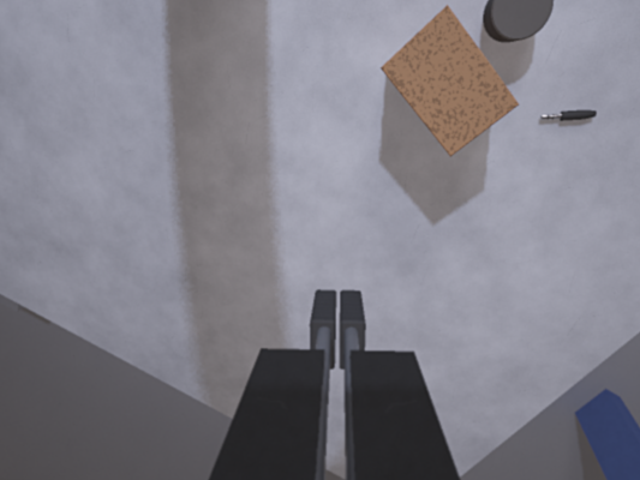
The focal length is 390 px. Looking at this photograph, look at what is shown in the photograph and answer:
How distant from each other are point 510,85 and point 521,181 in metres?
0.075

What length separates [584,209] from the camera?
0.984 feet

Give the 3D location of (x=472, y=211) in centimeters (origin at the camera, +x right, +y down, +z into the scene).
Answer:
(12.9, -2.4, 32.0)

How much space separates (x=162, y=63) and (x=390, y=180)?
0.699ft

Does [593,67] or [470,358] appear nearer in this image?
[593,67]

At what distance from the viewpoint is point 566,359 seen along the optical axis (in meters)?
0.359

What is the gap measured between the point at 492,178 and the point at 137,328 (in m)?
0.410

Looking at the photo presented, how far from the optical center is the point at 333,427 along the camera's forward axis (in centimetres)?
46.0

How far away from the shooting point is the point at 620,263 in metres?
0.311

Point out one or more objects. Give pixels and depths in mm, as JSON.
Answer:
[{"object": "box", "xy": [449, 82], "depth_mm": 218}, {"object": "cylinder", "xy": [518, 9], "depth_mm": 230}, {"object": "plug", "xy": [570, 115], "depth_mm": 269}]

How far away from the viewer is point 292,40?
294 millimetres

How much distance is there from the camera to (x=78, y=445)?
2175 millimetres

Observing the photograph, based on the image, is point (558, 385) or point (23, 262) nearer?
point (558, 385)

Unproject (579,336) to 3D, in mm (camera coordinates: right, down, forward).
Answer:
(239, 89, 346)

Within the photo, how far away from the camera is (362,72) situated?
29.3cm

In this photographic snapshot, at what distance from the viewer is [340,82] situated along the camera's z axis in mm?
299

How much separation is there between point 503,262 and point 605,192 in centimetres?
9.3

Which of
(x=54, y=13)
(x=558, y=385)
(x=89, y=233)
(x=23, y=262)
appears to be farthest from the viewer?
(x=23, y=262)
